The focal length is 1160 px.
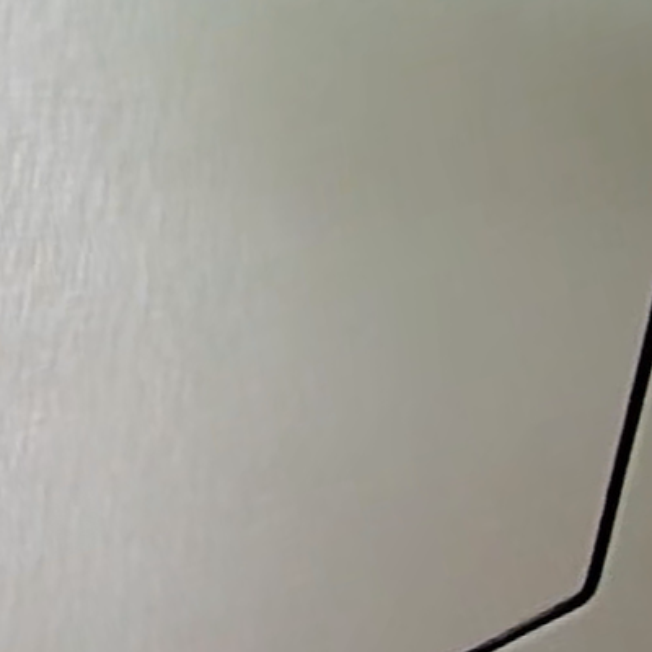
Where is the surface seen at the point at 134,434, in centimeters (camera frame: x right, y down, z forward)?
(-5.0, 2.8, 30.8)

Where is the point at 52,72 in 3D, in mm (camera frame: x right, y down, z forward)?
(-62, -58, 258)

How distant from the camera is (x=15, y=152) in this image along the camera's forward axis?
26.6 cm

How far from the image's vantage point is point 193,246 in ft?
0.93

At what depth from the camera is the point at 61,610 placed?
331 millimetres

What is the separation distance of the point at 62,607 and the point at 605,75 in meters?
0.20

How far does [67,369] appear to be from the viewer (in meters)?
0.30

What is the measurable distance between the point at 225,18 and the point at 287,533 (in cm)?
14.5

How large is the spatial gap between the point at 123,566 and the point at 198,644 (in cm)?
3.5

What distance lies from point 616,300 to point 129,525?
14.3 centimetres

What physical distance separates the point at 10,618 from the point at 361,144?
0.542 feet

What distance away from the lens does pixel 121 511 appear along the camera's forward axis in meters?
0.32

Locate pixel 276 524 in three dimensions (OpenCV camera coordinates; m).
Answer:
(-0.014, 0.053, 0.326)

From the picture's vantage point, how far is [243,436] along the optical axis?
0.31 metres

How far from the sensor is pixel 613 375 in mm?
316

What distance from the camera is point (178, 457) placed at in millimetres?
312

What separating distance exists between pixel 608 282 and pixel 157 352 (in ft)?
0.39

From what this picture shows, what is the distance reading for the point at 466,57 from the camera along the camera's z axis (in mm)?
271
